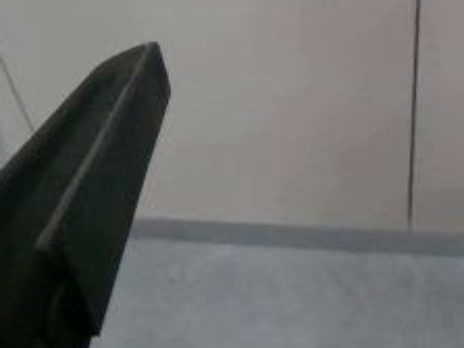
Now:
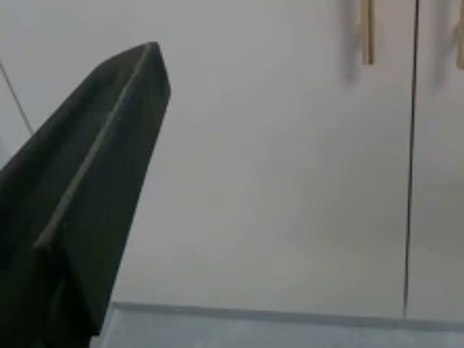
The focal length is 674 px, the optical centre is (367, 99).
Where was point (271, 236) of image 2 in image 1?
[253, 120]
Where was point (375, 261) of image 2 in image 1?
[375, 153]
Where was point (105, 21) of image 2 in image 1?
out of view
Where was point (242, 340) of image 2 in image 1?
[223, 266]
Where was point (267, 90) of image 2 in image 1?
out of view
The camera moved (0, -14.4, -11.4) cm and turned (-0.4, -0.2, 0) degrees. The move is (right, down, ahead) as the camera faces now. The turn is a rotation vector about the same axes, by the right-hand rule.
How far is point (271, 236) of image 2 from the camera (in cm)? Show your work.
In image 1: (253, 120)
Lens distortion: small
Without the rotation = (253, 120) rotated by (0.4, 0.2, 0) degrees = (255, 115)
Shift in y = 115 − 236 = -121 px
Pixels from centre = 115 − 99 = 16 px
Depth = (focal length × move down − pixels from centre × move ahead) ÷ shift = (674 × (-14.4) − 16 × (-11.4)) ÷ (-121) = (-9705.6 − (-182.4)) ÷ (-121) = -9523.2 ÷ (-121) = 78.7 cm
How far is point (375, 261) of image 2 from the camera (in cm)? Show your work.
In image 1: (375, 153)
Lens distortion: small
Without the rotation = (375, 153) rotated by (0.4, 0.2, 0) degrees = (377, 148)
Shift in y = 148 − 261 = -113 px
Pixels from centre = 148 − 99 = 49 px
Depth = (focal length × move down − pixels from centre × move ahead) ÷ shift = (674 × (-14.4) − 49 × (-11.4)) ÷ (-113) = (-9705.6 − (-558.6)) ÷ (-113) = -9147 ÷ (-113) = 80.9 cm
